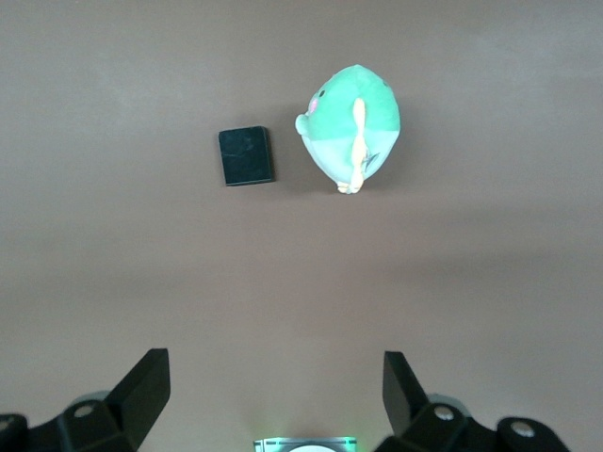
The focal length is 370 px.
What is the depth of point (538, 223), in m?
0.575
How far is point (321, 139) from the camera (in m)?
0.397
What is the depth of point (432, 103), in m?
0.537
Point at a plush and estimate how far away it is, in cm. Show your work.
Location: (350, 126)
Edges: (317, 91), (385, 159)
Size in pixels = √((385 − 317)² + (159 − 91)²) = 96 px
True size ≈ 10.6 cm
Distance from the camera = focal length × true size / size in pixels = 370 × 10.6 / 96 = 40.9 cm
